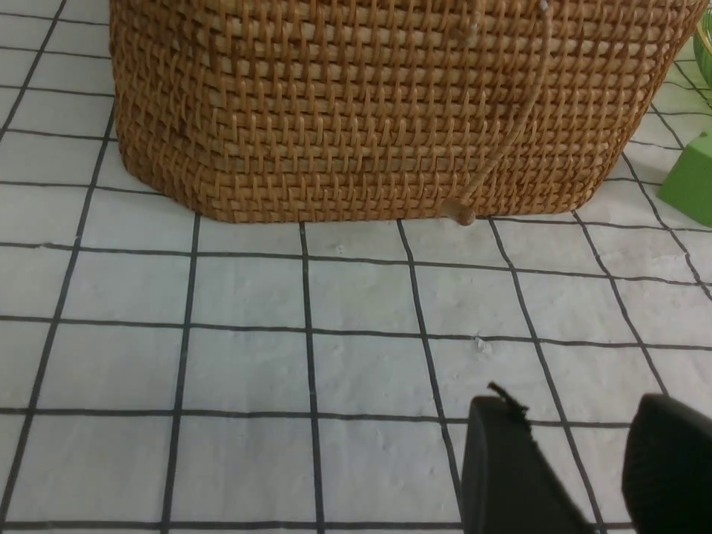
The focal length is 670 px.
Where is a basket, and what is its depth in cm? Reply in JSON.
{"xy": [369, 111], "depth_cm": 26.9}
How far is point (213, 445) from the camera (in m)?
0.223
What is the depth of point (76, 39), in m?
0.394
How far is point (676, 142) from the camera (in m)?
0.407
